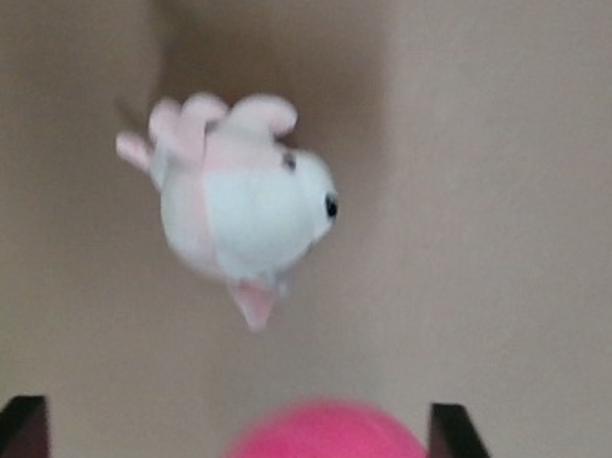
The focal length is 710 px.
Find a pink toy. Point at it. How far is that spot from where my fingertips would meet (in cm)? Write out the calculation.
Where the fingertips would meet: at (238, 452), depth ≈ 16.4 cm
Pink toy: at (247, 203), depth ≈ 44.1 cm
Ahead = object depth - fingertip depth = 44.1 - 16.4 = 27.7 cm
Right of the fingertips ≈ -1.2 cm
Down from the fingertips ≈ -5.1 cm
Distance = sqrt(ahead^2 + right^2 + down^2) = sqrt(27.7^2 + (-1.2)^2 + (-5.1)^2) = 28.2 cm
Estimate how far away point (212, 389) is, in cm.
71.5
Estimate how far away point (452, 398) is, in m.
0.688
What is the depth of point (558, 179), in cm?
55.7
